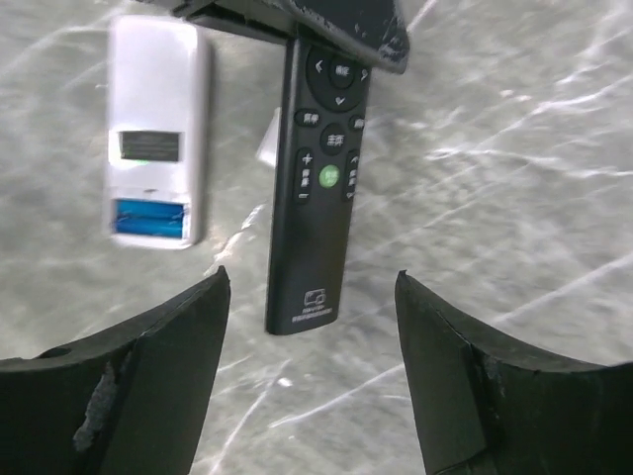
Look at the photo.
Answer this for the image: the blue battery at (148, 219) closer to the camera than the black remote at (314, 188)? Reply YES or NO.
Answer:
NO
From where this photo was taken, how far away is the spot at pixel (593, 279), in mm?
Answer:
about 241 millimeters
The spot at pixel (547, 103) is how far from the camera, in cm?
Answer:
about 23.2 centimeters
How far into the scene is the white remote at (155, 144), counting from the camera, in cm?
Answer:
about 22.4 centimeters
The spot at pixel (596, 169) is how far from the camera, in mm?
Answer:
about 235 millimeters
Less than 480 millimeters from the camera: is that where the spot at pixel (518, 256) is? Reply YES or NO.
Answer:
YES
